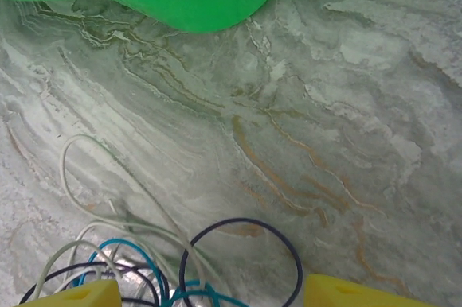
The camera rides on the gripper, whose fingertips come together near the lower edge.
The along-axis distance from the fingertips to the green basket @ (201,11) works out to six centimetres.
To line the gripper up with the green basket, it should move zero centimetres to the left and eight centimetres up.
